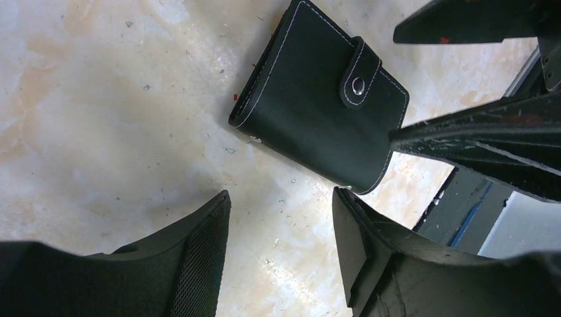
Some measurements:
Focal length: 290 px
[request] How far off is pixel x=42, y=182 from whoever took this picture?
A. 24.2 cm B. 5.4 cm C. 11.5 cm
[reply] C.
[request] Report the depth value at pixel x=263, y=146.
A. 7.7 cm B. 34.8 cm C. 16.3 cm
[reply] C.
[request] Of pixel x=231, y=273 and pixel x=107, y=232, which one is farther from the camera?
A. pixel x=107, y=232 B. pixel x=231, y=273
[reply] B.
[request] Depth reading at pixel x=336, y=52?
A. 8.1 cm B. 15.4 cm
[reply] B.
[request] What distance separates pixel x=244, y=241 from the camera?
A. 16.8 cm B. 27.3 cm
[reply] A.
[request] Please compute the straight-line distance between pixel x=336, y=52 and pixel x=244, y=241.
A. 11.9 cm B. 25.7 cm C. 5.5 cm D. 2.5 cm
[reply] A.
[request] Let me know the depth of pixel x=413, y=147.
A. 4.7 cm B. 8.2 cm C. 25.4 cm D. 14.5 cm
[reply] D.
